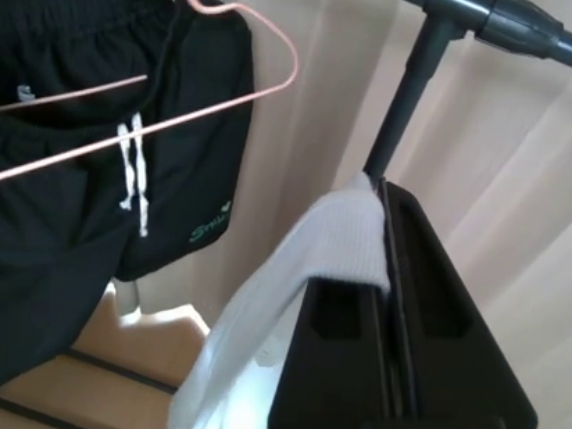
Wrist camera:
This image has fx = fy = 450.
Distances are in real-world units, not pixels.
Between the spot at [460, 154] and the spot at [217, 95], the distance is 36.4 cm.
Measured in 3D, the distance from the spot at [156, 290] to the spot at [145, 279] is 5.6 cm.
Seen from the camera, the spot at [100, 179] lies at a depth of 54.8 cm.
